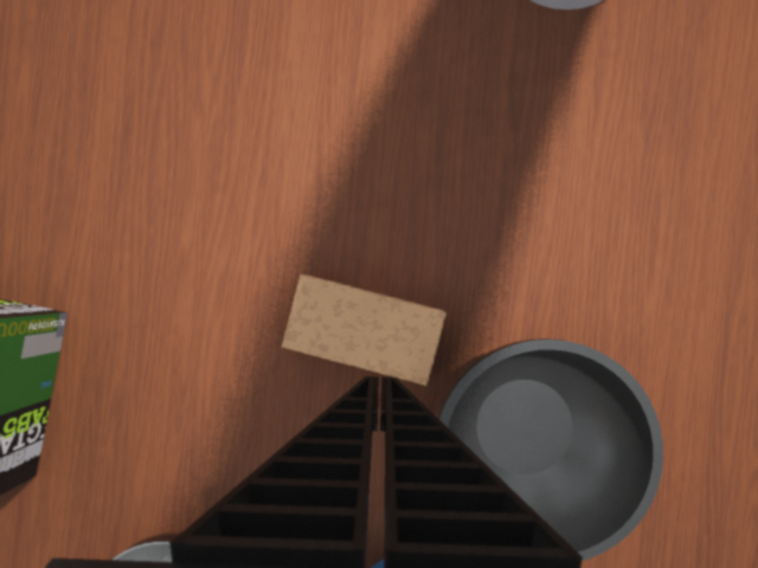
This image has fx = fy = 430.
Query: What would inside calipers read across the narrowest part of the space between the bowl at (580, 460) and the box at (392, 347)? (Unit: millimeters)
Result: 12
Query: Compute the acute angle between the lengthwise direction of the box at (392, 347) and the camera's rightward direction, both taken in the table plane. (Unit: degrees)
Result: 15
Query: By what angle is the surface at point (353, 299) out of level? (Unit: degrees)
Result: 0
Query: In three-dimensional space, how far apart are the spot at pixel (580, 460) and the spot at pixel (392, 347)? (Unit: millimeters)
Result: 126
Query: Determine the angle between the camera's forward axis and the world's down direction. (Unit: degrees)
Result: 1
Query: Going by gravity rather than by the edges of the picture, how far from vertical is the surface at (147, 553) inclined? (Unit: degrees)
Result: 39
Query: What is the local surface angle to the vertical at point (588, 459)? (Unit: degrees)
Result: 48
